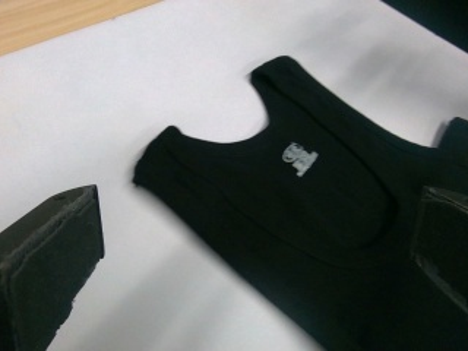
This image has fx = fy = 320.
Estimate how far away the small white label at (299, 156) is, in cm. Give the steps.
Real span ≈ 2.5 cm
Opposite edges: (288, 145), (310, 167)
Span in pixels = √((310 - 288)² + (167 - 145)²) = 31 px
Depth = focal length × real span / span in pixels = 320 × 2.5 / 31 = 25.8 cm
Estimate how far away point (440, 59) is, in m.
0.443
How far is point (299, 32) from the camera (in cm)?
38.1
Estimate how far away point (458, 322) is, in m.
0.210
